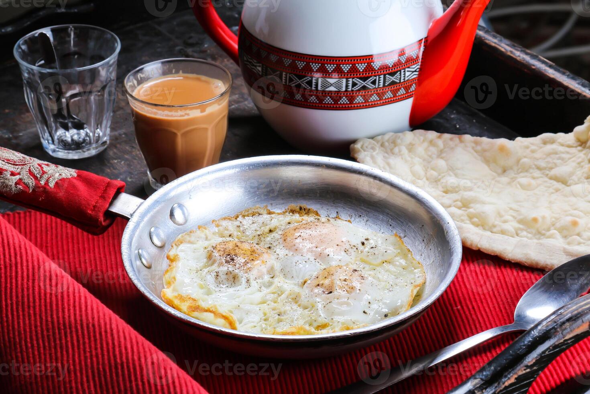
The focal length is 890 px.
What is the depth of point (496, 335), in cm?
48.7
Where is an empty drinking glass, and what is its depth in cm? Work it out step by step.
Position in the image: (70, 86)
Edges: (64, 25), (76, 158)
Apparent size = √((76 − 64)² + (158 − 25)²) = 134 px
True size ≈ 9.3 cm
Distance from the camera = focal length × true size ÷ apparent size = 890 × 9.3 ÷ 134 = 61.8 cm
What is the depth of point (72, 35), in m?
0.646
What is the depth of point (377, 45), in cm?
57.4
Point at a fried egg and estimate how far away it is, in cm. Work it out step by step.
Position in the image: (289, 273)
Edges: (167, 271), (425, 276)
Apparent size = √((425 − 167)² + (276 − 271)²) = 258 px
True size ≈ 14.7 cm
Distance from the camera = focal length × true size ÷ apparent size = 890 × 14.7 ÷ 258 = 50.7 cm
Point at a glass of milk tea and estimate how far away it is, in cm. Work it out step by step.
Position in the image: (178, 115)
Edges: (171, 180), (184, 58)
Apparent size = √((184 − 171)² + (180 − 58)²) = 123 px
True size ≈ 8.2 cm
Distance from the camera = focal length × true size ÷ apparent size = 890 × 8.2 ÷ 123 = 59.3 cm
